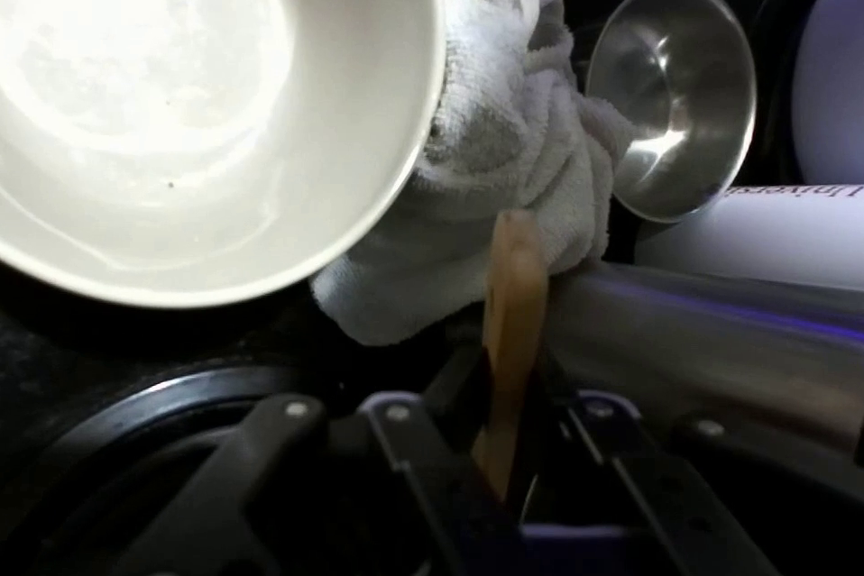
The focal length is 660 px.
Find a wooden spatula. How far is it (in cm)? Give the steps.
Position in the image: (516, 280)
Opposite edges: (487, 352), (535, 357)
Apparent size = √((535 - 487)² + (357 - 352)²) = 48 px
Physical size ≈ 1.1 cm
Depth = focal length · physical size / apparent size = 660 · 1.1 / 48 = 15.1 cm
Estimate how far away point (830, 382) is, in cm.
16.2
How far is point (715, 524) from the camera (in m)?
0.09
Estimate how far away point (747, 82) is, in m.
0.34
